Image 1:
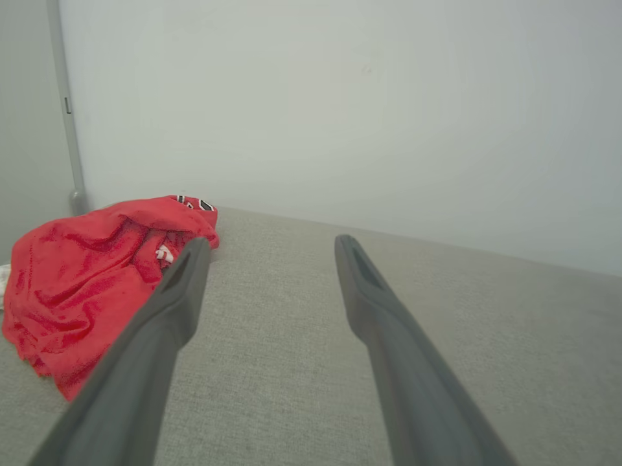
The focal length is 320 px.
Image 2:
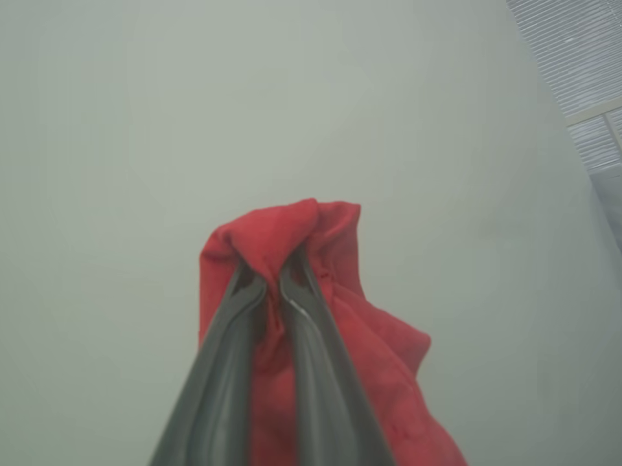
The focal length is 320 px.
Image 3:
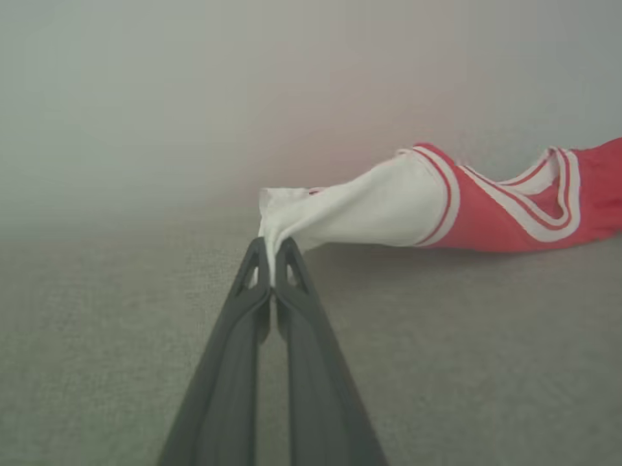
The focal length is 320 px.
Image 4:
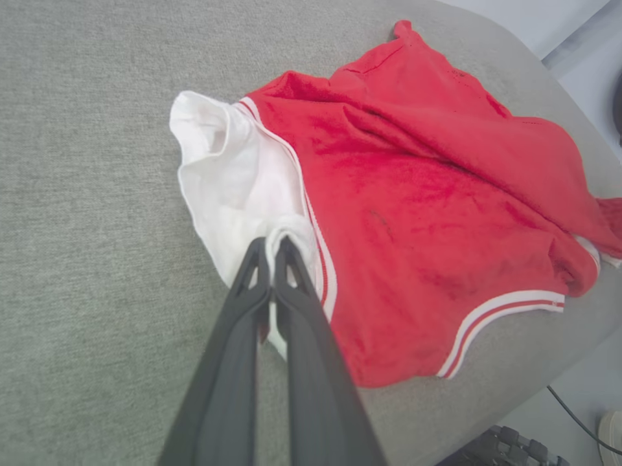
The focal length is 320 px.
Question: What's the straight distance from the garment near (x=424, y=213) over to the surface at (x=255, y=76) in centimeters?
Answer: 15.1 centimetres

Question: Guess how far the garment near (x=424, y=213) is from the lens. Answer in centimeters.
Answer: 22.4 centimetres

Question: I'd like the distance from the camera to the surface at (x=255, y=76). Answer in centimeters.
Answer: 21.4 centimetres

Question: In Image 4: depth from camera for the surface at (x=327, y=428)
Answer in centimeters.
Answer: 5.5 centimetres

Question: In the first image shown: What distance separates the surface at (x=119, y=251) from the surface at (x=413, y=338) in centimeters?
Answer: 32.9 centimetres

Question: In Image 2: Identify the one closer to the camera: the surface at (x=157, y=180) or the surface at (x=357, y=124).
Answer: The surface at (x=157, y=180)

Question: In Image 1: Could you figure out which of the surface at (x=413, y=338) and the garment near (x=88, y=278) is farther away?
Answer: The garment near (x=88, y=278)

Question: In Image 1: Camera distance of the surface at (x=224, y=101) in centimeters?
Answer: 64.6 centimetres

